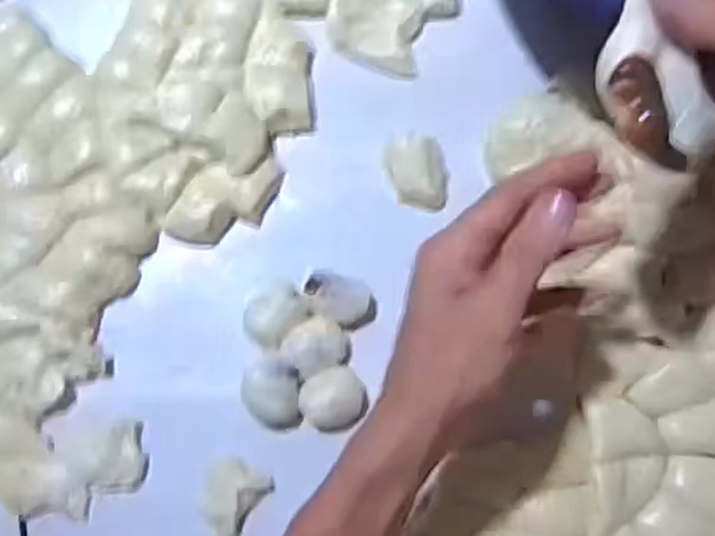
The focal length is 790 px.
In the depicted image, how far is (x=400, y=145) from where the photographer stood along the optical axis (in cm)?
51.1

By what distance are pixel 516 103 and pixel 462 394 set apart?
250mm

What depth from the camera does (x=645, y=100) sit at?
326mm

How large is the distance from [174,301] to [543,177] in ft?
0.836

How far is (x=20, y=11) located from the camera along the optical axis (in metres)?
0.525

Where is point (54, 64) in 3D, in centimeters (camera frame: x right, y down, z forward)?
(-20.3, -13.5, 52.1)

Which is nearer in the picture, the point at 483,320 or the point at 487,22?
the point at 483,320

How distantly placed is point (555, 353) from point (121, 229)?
285 mm

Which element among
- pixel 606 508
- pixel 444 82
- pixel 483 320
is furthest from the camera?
pixel 444 82

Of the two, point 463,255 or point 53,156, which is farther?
point 53,156

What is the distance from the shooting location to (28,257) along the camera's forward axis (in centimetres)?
48.7

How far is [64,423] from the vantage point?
0.486 metres

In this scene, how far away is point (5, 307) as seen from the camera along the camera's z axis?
476mm

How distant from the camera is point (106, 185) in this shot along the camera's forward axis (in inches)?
19.74

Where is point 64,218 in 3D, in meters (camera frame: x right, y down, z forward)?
(-0.187, -0.031, 0.495)

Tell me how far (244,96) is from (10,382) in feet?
0.763

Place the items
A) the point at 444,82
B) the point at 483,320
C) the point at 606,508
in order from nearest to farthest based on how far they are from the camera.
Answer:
the point at 483,320
the point at 606,508
the point at 444,82

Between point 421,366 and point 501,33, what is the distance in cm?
27.8

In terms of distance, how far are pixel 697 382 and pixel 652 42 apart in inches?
9.62

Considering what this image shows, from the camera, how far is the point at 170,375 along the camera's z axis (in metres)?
0.501

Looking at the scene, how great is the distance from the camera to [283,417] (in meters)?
0.481

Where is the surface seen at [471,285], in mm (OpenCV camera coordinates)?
(49, 8, 345)

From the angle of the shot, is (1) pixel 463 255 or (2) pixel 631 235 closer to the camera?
(1) pixel 463 255
